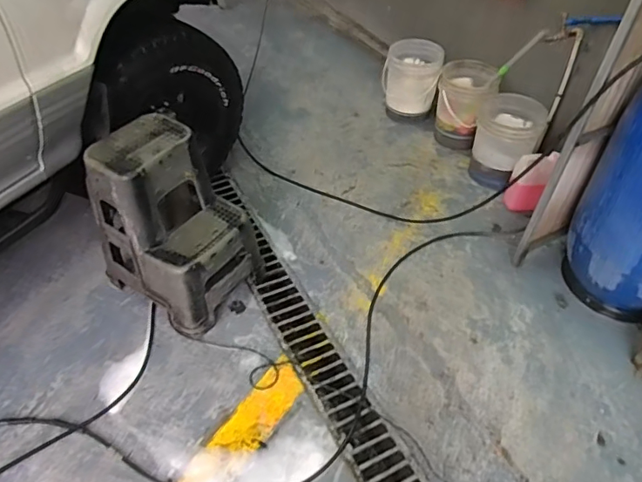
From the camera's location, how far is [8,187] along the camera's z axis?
1626 mm

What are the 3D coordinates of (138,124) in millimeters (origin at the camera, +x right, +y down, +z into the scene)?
(-636, -408, 1754)

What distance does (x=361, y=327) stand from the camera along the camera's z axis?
6.602 feet

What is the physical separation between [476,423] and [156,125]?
153.0 centimetres

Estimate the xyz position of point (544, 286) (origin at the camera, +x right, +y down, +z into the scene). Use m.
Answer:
(0.951, 0.192, 2.134)

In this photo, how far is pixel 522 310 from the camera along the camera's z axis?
80.71 inches

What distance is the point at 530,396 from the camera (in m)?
1.81

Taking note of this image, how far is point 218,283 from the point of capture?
6.170 feet

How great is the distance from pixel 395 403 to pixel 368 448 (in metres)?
0.18

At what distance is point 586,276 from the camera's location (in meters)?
1.94

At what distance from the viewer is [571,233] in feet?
6.54

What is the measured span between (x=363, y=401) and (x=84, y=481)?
3.015 ft

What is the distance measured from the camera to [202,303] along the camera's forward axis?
1.82 m

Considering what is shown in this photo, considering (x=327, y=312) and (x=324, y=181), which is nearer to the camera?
(x=327, y=312)

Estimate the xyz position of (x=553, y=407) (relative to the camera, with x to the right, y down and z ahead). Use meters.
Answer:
(0.830, 0.594, 1.791)

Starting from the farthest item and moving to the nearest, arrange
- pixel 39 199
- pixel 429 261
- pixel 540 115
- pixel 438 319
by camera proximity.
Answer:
1. pixel 540 115
2. pixel 429 261
3. pixel 438 319
4. pixel 39 199

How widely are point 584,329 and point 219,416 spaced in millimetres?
1465

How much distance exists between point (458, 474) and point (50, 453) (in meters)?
1.29

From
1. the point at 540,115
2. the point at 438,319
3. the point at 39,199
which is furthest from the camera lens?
the point at 540,115

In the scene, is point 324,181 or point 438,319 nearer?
point 438,319

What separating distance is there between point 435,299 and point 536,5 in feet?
4.98

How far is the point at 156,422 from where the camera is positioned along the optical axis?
1.67 metres

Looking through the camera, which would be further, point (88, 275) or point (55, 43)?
point (88, 275)
